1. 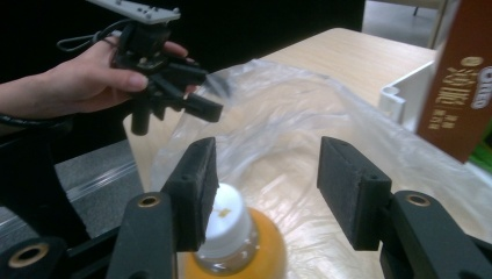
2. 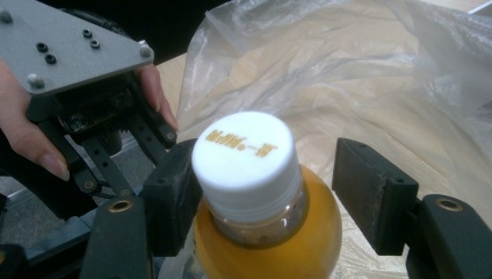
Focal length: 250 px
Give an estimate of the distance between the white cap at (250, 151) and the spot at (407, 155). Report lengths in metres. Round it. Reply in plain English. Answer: Best guess: 0.24 m.
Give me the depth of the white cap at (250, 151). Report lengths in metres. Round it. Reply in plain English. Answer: Depth: 0.07 m.
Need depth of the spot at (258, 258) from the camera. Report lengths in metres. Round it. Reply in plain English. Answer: Around 0.07 m.
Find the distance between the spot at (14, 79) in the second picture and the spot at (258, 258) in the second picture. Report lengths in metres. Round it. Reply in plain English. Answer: 0.19 m or so.
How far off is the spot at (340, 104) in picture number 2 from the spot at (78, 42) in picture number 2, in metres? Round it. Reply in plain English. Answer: My estimate is 0.27 m.
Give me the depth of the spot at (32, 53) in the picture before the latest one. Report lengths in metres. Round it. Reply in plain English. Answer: Approximately 0.91 m.
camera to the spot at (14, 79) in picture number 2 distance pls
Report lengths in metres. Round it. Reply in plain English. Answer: Roughly 0.16 m from the viewpoint.
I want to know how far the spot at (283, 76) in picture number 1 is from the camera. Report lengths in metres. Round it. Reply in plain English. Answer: Estimated at 0.28 m.
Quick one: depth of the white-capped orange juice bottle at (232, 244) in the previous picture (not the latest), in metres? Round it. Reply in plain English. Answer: 0.11 m from the camera.
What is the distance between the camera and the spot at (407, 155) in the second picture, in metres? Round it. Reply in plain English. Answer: The camera is 0.25 m from the spot at (407, 155) in the second picture.
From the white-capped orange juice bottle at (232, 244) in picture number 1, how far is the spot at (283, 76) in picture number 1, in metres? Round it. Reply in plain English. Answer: Roughly 0.21 m in a straight line.
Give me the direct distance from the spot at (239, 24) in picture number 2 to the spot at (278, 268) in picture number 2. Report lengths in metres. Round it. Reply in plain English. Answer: About 0.23 m.
